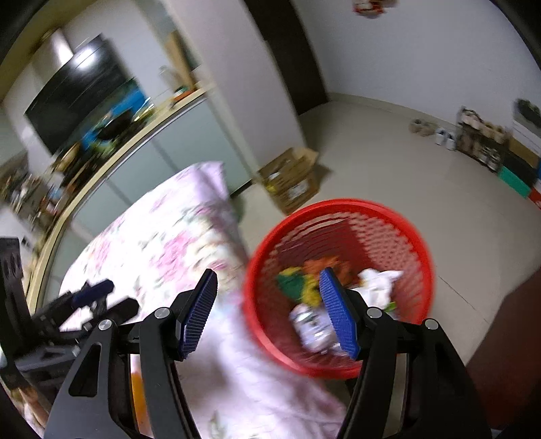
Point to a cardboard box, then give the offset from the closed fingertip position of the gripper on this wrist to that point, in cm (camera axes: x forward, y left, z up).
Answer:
(291, 179), offset (93.5, -11.7, 25.7)

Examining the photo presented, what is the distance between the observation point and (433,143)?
3.519 ft

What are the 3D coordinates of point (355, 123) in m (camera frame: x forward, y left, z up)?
(1.538, -0.744, 0.844)

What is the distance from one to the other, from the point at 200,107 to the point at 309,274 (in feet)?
3.683

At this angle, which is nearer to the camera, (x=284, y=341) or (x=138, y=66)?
(x=284, y=341)

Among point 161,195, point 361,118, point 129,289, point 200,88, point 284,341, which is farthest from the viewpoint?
point 361,118

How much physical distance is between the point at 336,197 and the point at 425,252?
1.002 meters

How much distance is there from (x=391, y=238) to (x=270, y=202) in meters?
1.096

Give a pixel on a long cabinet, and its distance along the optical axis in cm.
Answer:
[135,155], 95.1 cm

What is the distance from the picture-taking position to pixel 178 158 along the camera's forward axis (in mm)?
1103

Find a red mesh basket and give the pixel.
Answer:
[399, 233]

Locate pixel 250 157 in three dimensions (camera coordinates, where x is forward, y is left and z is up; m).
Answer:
(1.128, 0.102, 0.361)

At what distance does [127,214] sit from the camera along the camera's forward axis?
1.480 feet

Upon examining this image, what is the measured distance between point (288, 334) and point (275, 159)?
40.51 inches

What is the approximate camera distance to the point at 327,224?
0.273 m

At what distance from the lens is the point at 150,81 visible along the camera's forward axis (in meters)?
1.119

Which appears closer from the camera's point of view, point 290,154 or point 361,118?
point 290,154

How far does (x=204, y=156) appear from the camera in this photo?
3.877 ft

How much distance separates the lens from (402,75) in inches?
43.70

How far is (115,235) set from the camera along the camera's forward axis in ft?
1.348
